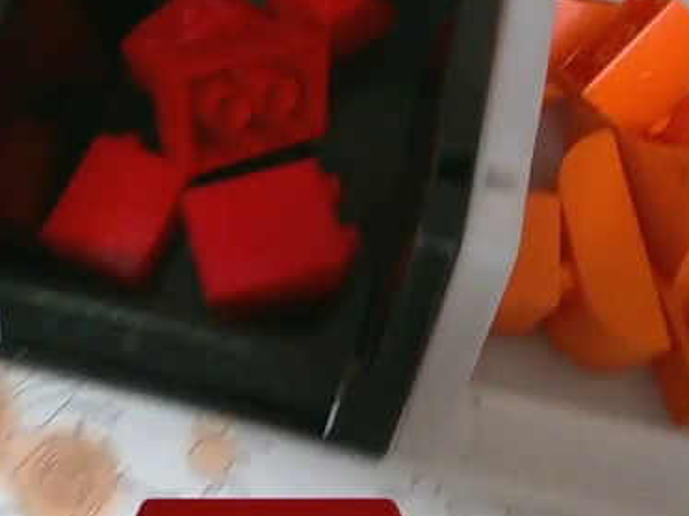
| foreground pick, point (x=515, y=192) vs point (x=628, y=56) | point (x=515, y=192) |
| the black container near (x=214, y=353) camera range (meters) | 0.172 |
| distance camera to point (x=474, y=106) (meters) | 0.161 |
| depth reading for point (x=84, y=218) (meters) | 0.205 |
